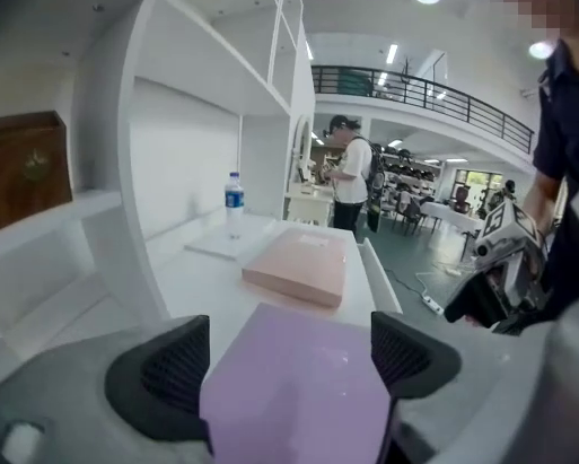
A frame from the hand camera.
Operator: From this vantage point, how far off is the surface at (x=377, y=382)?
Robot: 0.17 metres.
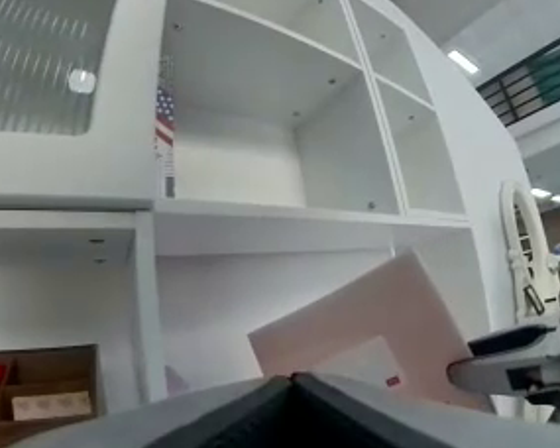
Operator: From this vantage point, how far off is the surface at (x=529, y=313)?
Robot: 1.17 metres.
